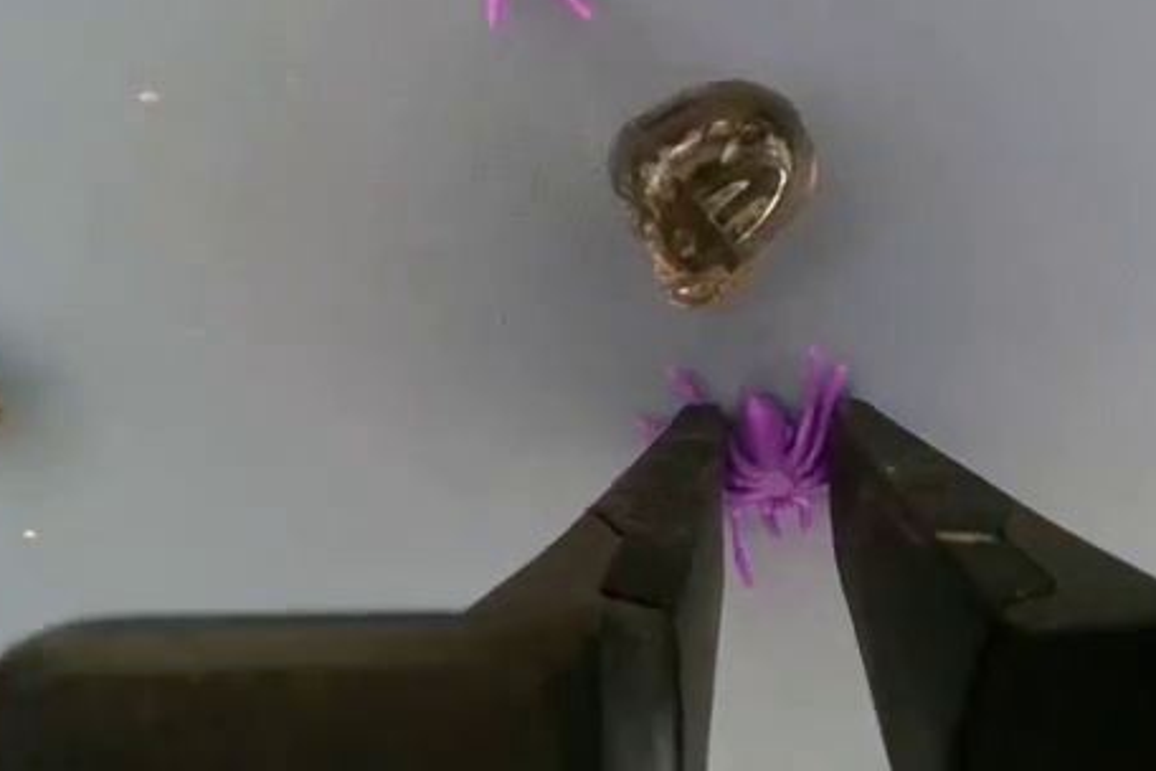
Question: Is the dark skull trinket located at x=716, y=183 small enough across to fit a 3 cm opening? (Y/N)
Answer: Y

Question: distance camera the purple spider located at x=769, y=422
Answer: 10.0 cm

